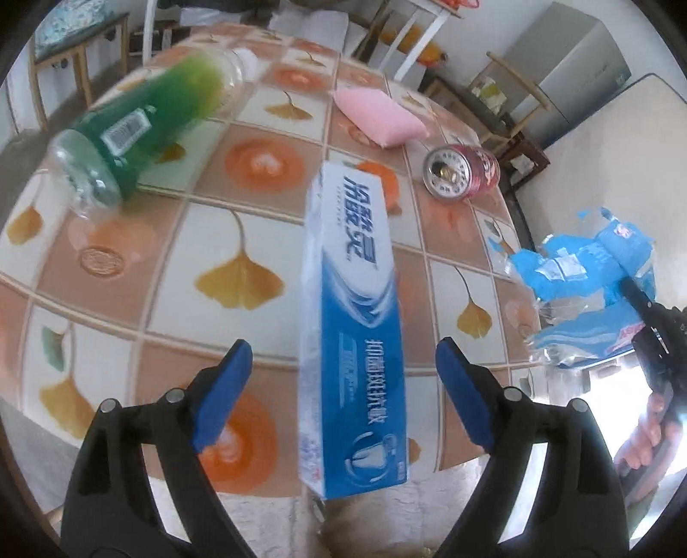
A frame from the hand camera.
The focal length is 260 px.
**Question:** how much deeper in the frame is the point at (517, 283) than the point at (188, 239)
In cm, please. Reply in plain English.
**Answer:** Around 13.1 cm, I think.

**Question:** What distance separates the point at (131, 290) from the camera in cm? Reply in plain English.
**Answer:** Estimated at 11.6 cm.

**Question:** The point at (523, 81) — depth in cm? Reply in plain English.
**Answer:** Around 82.9 cm.

